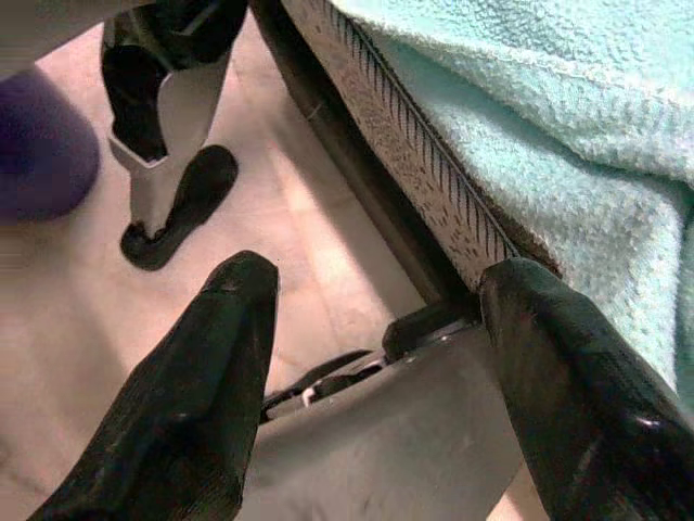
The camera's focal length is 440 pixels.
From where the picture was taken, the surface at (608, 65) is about 0.109 m away.
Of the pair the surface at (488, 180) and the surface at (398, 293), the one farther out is the surface at (398, 293).
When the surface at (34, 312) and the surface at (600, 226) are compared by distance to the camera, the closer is the surface at (600, 226).
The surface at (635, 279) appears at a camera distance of 0.111 m.
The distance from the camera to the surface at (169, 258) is 0.615 m.
